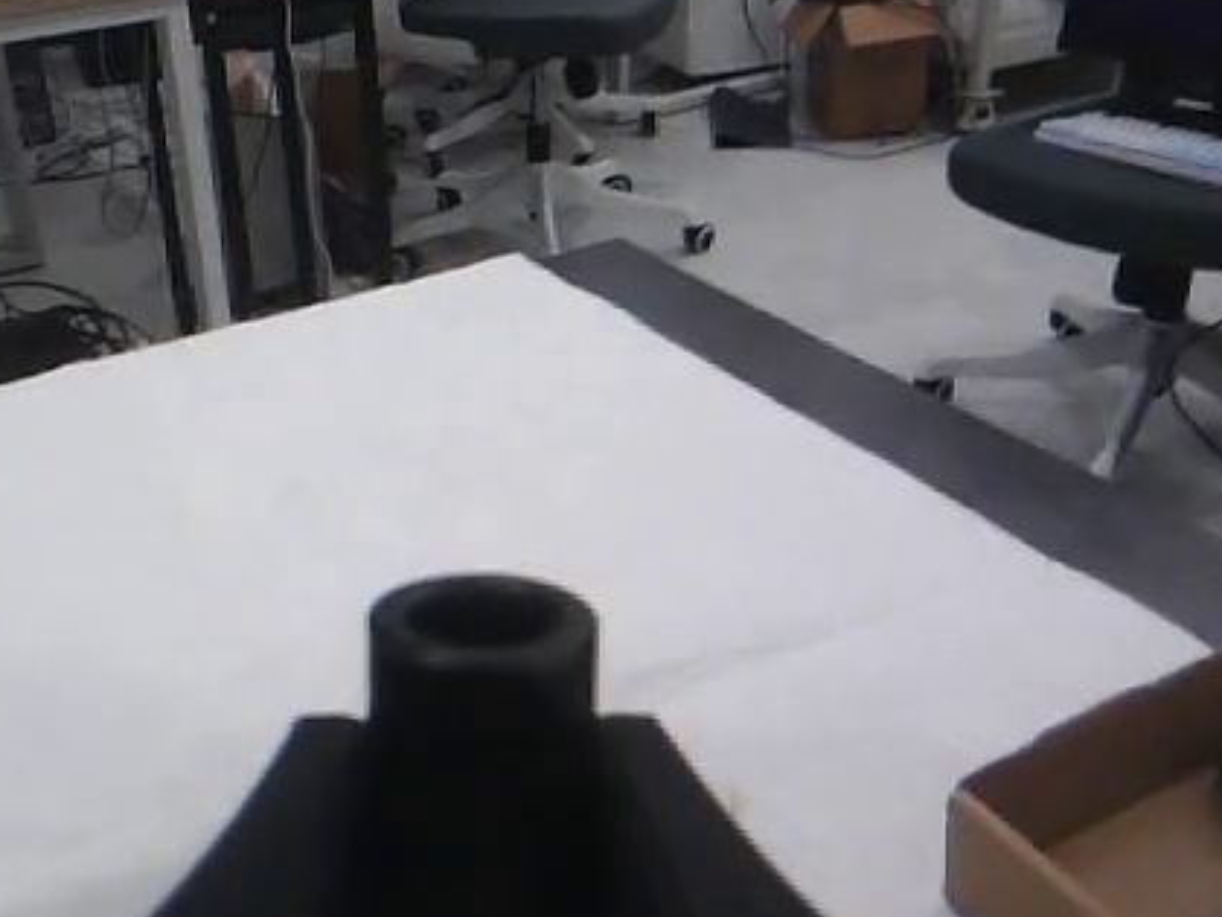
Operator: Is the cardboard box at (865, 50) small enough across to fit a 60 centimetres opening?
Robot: yes
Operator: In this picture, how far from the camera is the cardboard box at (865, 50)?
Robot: 334 centimetres
